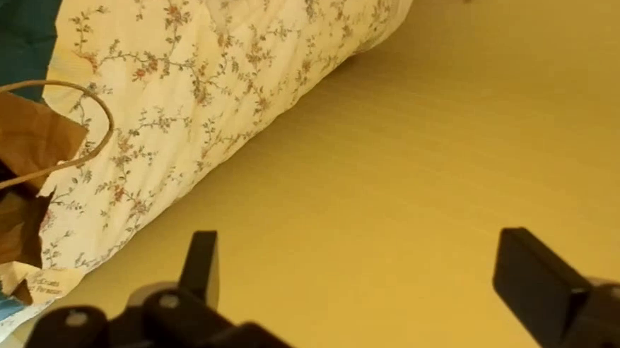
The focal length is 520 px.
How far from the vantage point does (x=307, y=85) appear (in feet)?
3.797

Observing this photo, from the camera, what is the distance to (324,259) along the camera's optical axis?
103.5cm

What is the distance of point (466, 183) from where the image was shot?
1.248 metres

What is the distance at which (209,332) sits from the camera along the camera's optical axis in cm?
9.8

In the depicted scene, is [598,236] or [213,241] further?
[598,236]

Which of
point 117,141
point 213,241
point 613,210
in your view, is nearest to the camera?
point 213,241

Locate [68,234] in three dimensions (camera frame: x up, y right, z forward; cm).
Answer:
(-8.9, -35.2, 72.7)

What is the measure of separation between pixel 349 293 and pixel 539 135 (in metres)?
0.767

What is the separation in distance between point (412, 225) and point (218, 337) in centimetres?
106.4

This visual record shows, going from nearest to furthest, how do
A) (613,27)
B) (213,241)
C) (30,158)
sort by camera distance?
(213,241) → (30,158) → (613,27)

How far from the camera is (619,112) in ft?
4.992

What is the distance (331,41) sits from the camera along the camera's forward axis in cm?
119.1

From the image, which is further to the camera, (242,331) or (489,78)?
(489,78)

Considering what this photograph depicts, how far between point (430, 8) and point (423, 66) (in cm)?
20.4

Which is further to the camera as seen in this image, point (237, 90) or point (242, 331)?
point (237, 90)

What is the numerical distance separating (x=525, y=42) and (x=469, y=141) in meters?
0.489

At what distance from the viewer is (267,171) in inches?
49.10

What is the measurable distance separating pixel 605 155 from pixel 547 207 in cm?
29.1

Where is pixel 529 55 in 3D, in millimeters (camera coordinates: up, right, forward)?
(368, 677, 1684)

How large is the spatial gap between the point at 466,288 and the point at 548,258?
0.904m

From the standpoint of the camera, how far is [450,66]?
5.818 feet

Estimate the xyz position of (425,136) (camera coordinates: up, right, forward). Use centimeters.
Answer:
(9.9, 30.6, 141.7)

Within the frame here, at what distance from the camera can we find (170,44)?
2.644 ft
